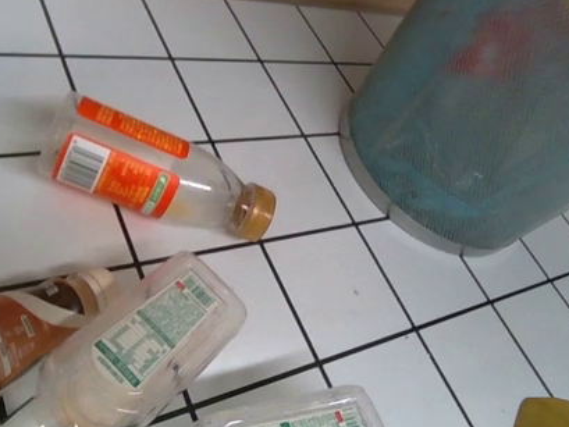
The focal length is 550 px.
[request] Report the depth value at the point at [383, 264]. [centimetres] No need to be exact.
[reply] 47 centimetres
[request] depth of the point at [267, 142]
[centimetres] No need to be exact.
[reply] 49 centimetres
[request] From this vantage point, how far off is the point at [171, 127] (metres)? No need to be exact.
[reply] 0.45 metres
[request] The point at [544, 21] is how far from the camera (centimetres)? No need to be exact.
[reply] 35 centimetres
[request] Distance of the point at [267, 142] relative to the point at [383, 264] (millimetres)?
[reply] 146 millimetres
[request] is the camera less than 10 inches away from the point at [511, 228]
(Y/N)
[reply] N
